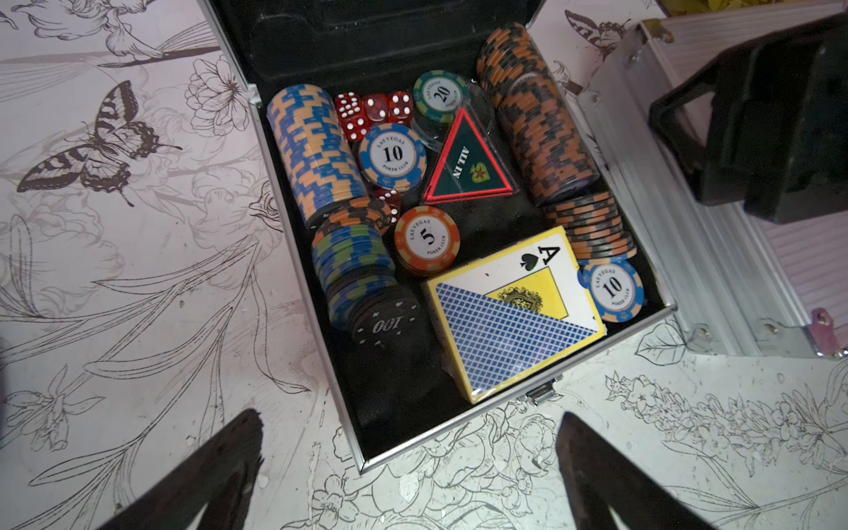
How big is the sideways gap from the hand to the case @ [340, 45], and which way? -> left 1.7 inches
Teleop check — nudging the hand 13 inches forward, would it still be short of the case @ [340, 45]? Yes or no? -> no
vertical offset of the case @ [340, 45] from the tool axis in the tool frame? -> up 4.6 inches
